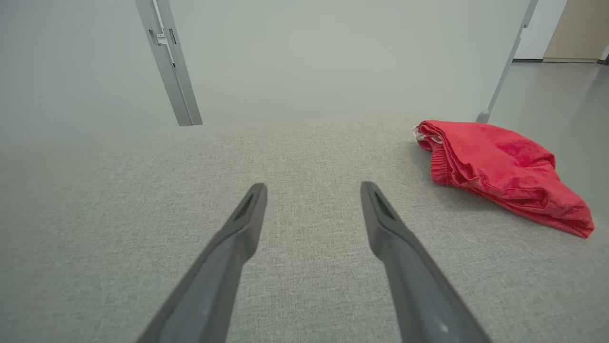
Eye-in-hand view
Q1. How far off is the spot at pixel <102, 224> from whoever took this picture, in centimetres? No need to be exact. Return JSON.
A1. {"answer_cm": 22}

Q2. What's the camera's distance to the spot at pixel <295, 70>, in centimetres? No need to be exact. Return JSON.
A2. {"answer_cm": 65}

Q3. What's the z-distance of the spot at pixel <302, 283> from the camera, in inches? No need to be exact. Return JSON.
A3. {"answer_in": 7}

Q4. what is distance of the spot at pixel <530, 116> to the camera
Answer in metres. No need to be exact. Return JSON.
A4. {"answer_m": 1.69}

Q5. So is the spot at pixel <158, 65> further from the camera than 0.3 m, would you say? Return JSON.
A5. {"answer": true}

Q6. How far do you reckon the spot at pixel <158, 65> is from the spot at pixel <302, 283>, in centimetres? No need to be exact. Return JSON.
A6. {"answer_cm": 69}

